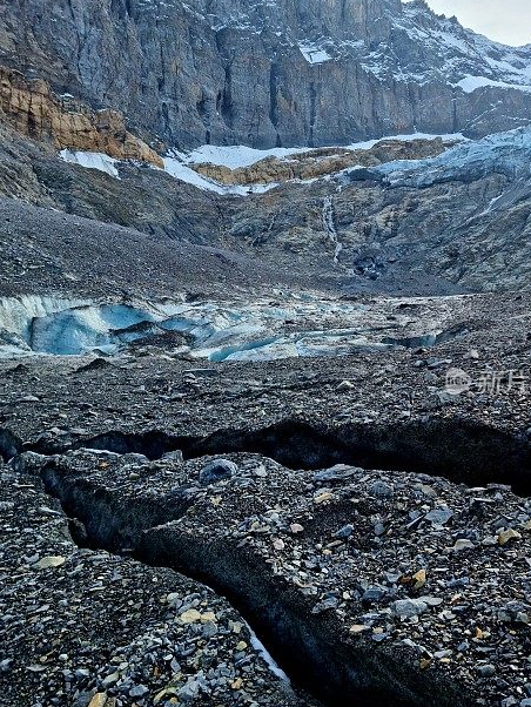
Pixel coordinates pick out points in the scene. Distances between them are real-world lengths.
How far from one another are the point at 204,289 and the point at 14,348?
42.7 ft

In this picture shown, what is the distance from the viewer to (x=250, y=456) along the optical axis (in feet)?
23.1

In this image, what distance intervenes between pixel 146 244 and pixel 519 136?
45635 millimetres

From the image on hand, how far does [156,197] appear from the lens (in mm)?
56291

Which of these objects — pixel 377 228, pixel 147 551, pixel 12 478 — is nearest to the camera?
pixel 147 551

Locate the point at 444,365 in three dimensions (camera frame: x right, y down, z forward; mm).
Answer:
(3475, 237, 10512)

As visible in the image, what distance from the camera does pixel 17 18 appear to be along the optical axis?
69421 mm

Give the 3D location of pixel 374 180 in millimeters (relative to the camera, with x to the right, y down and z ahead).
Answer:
(13068, -20728, 66515)

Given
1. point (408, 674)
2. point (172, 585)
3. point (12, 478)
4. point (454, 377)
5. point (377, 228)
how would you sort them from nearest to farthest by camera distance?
point (408, 674), point (172, 585), point (12, 478), point (454, 377), point (377, 228)

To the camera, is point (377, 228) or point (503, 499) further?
point (377, 228)

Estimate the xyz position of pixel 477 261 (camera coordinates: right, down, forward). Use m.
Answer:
(16.95, -7.37, 43.57)

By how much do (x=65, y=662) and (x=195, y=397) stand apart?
7.13m

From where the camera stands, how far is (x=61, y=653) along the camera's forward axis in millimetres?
4084

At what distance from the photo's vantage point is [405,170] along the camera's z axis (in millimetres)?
65031

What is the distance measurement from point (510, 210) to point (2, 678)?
50945 millimetres

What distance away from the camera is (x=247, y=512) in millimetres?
5425

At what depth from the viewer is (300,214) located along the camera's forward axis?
5991 cm

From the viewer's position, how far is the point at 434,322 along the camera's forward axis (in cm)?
2308

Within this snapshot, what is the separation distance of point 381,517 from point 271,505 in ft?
3.71

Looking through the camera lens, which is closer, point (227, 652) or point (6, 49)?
point (227, 652)

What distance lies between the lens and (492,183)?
55.7 m

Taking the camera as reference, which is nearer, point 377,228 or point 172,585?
point 172,585

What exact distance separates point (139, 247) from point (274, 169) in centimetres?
5144
